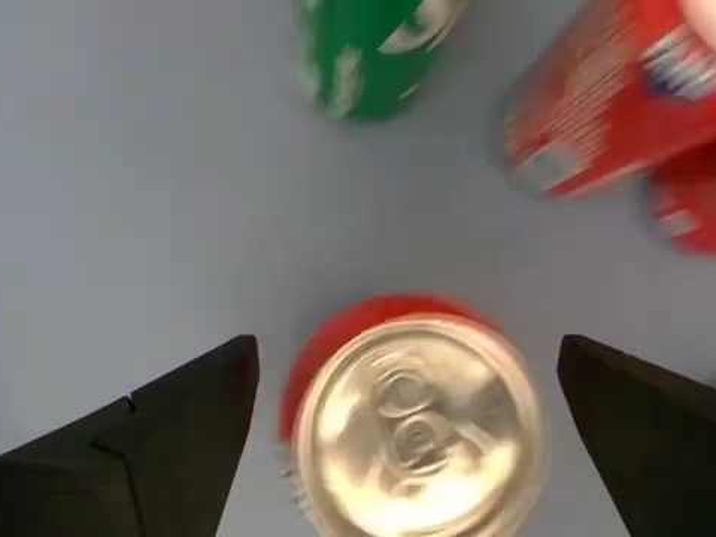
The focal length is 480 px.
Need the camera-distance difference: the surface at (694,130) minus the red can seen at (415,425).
My estimate is 3.6 cm.
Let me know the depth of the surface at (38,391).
21.0 cm or so.
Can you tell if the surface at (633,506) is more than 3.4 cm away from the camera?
yes
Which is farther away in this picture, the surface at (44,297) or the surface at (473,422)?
Looks like the surface at (44,297).
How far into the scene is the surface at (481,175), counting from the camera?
The camera is 23.4 cm from the surface at (481,175).
